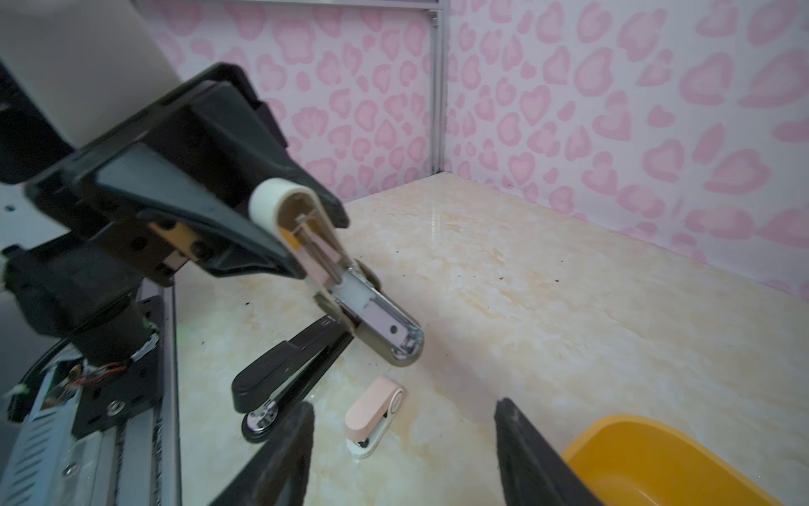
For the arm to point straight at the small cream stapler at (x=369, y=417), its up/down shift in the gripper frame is 140 mm down.
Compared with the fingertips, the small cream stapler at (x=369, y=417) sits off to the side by 26 mm to the left.
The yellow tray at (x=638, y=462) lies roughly 238 mm from the fingertips.
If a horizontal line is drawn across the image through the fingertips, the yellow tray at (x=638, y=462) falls below it.
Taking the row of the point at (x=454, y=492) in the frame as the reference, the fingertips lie above it.
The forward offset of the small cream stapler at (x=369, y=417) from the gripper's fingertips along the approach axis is 97 mm.
